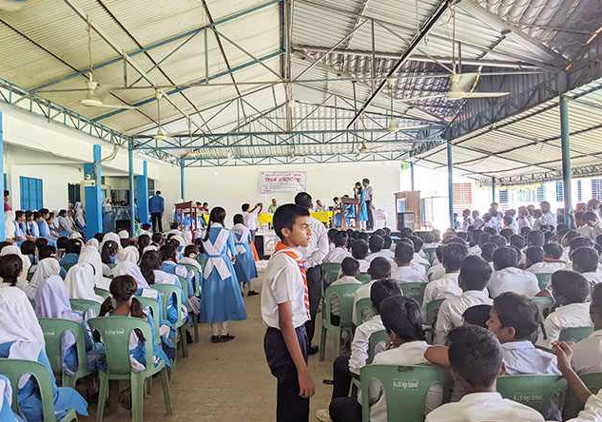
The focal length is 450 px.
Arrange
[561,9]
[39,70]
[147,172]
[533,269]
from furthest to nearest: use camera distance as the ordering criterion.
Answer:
[147,172], [39,70], [561,9], [533,269]

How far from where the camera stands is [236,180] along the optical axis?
69.1ft

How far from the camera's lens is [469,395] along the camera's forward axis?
148cm

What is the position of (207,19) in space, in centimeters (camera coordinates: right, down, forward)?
(-180, -370, 869)

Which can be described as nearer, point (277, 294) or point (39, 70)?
point (277, 294)

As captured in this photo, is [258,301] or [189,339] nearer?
[189,339]

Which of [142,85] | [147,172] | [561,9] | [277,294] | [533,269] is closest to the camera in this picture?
[277,294]

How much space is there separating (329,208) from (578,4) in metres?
11.5

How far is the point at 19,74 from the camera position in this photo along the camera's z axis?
8.27 meters

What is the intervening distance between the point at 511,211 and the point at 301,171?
11732 millimetres

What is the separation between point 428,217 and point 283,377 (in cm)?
1978

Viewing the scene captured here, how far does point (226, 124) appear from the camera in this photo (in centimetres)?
1788

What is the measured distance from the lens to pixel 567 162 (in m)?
8.40

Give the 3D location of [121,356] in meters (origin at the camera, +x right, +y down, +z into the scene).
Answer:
(-1.17, 0.95, 2.94)

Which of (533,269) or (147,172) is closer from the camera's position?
(533,269)

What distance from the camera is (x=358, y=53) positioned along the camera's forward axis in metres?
10.5

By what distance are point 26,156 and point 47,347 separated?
11221 mm

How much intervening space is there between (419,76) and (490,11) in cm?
171

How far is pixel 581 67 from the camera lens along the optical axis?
7.99m

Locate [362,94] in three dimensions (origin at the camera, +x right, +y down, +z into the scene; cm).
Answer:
(199, -375, 1454)

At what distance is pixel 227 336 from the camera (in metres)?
5.09

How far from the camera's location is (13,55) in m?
7.52

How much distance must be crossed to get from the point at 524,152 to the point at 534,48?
26.9 ft
